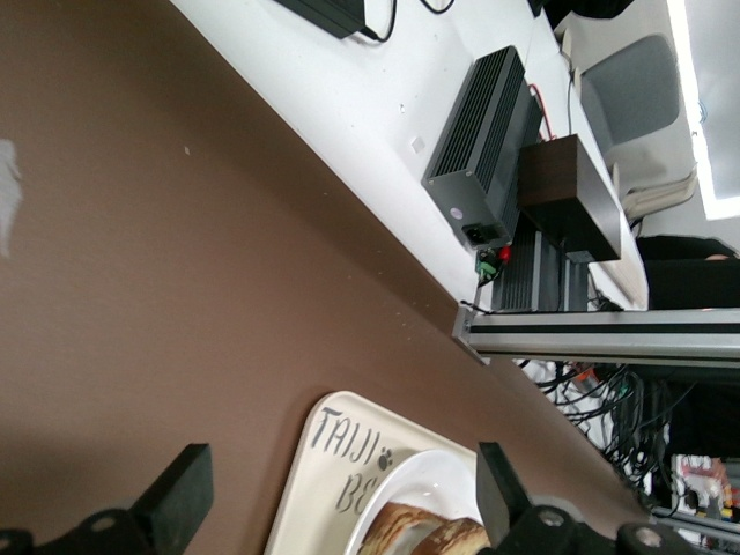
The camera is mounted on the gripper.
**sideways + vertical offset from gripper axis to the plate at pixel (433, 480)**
6.6 centimetres right; 14.6 centimetres down.

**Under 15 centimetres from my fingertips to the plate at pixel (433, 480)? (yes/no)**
No.

